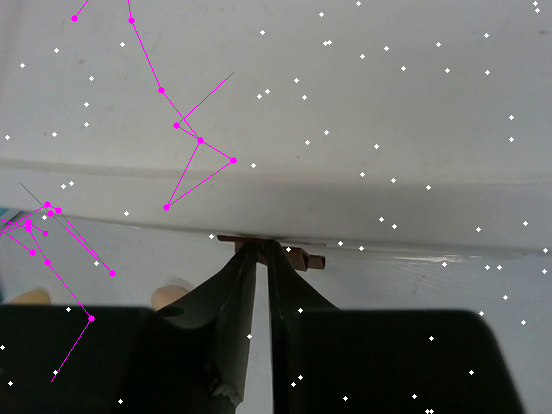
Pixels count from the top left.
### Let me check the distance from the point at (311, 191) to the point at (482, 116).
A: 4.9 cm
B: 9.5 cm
A

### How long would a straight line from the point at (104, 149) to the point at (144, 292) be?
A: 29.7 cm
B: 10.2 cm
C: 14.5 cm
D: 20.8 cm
A

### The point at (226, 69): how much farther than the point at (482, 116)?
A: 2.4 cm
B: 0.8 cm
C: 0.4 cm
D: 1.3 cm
A

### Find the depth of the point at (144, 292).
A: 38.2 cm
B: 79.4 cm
A

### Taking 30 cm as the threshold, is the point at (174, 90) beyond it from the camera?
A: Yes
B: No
B

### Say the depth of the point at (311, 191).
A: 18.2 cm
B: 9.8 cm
B

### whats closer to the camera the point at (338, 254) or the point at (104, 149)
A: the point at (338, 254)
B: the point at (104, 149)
B

